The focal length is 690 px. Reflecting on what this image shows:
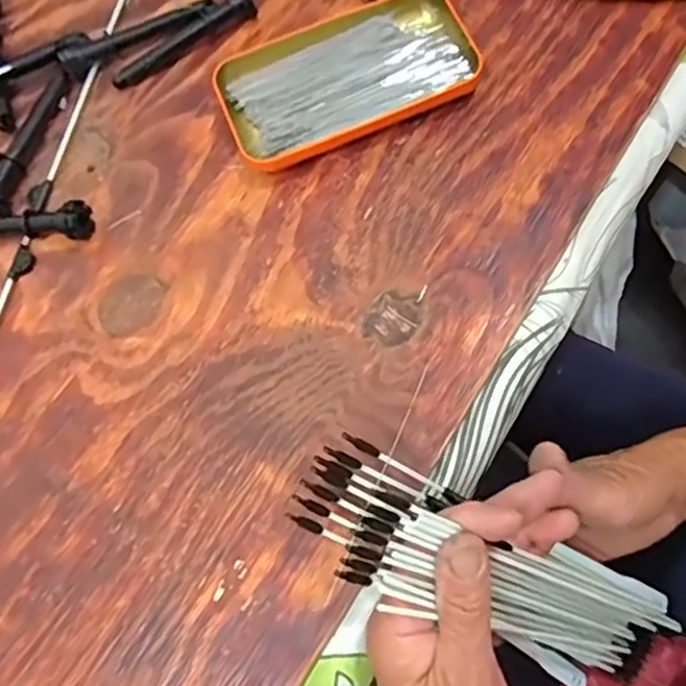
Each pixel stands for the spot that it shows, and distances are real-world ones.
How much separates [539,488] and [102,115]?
0.326 m

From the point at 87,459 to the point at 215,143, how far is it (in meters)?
0.185

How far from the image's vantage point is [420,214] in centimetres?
37.0

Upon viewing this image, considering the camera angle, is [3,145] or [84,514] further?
[3,145]

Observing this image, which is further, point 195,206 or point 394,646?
point 195,206

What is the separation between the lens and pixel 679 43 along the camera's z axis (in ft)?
1.236

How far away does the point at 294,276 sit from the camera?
14.67 inches

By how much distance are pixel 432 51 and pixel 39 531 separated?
32.9cm

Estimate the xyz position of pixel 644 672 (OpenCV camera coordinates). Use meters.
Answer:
(0.200, 0.217, 0.443)

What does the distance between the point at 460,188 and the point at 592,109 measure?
9.3cm

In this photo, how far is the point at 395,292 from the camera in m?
0.361

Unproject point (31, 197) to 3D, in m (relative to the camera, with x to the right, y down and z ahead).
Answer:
(-0.172, -0.083, 0.408)

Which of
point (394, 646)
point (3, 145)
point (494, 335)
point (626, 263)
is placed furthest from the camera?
point (626, 263)

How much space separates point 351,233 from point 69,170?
17.0cm

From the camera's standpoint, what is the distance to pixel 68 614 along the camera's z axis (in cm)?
34.1

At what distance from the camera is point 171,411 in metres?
0.362

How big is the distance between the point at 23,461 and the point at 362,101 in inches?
10.11

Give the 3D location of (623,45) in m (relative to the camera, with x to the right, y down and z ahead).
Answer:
(0.170, -0.181, 0.386)

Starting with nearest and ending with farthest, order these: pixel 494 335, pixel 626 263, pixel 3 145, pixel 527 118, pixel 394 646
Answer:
pixel 394 646 → pixel 494 335 → pixel 527 118 → pixel 3 145 → pixel 626 263

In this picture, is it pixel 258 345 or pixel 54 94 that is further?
pixel 54 94

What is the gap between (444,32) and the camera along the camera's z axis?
1.300 ft

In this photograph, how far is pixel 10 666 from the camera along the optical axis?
1.118ft

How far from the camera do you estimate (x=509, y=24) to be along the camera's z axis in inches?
15.85
